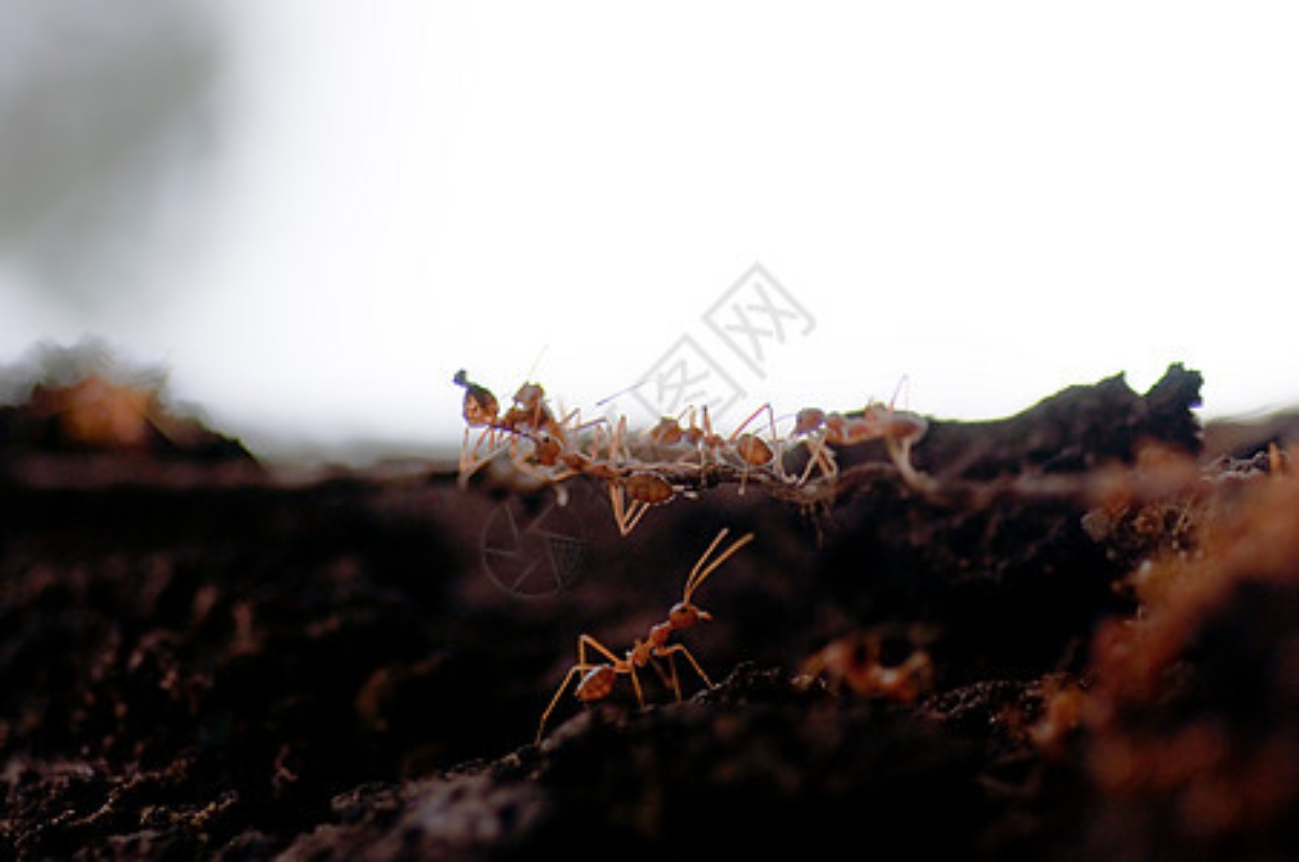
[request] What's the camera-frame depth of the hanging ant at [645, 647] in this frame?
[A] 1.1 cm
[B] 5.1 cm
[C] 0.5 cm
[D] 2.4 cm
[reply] [B]
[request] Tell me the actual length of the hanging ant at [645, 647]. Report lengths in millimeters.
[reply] 14 mm
